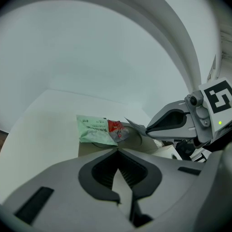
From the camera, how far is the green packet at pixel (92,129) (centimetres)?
14.9
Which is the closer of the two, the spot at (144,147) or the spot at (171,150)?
spot at (144,147)
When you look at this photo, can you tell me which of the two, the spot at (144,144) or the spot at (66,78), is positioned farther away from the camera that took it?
spot at (66,78)
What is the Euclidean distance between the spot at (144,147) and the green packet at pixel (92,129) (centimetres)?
15.7
